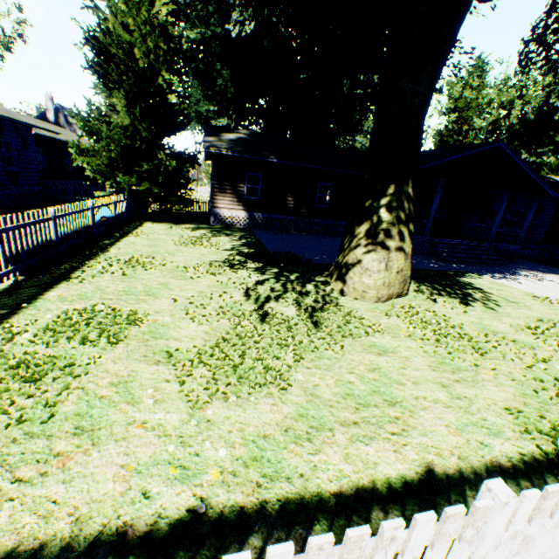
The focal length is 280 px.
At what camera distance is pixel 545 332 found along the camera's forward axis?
7.56 metres

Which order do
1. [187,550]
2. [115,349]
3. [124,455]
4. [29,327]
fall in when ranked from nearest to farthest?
[187,550] → [124,455] → [115,349] → [29,327]

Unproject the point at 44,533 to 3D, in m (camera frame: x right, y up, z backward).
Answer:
(-1.87, -2.02, -2.22)

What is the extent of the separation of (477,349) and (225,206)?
51.9ft

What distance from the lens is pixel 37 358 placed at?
13.3ft

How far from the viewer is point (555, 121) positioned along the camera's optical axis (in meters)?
29.9

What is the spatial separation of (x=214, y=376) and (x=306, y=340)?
2058 mm

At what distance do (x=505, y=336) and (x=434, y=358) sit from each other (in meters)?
2.87

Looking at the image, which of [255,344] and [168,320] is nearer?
[255,344]

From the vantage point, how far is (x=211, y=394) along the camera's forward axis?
3.84 m

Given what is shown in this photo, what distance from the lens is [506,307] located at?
9.27 metres

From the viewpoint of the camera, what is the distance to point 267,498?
267cm

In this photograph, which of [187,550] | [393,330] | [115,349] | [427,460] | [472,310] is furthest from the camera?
[472,310]

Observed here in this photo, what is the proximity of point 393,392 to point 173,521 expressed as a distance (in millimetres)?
3368

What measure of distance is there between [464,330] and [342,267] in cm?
366

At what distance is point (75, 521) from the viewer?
2.32 meters

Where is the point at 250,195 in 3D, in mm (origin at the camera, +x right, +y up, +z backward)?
(-2938, 8463, -28062)

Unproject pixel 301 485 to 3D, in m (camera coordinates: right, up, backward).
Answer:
(0.23, -2.08, -2.83)

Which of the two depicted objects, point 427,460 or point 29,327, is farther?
point 29,327

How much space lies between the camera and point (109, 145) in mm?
13352

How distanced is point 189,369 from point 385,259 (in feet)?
20.6

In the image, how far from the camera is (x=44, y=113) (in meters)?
43.8

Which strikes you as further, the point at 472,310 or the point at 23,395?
the point at 472,310
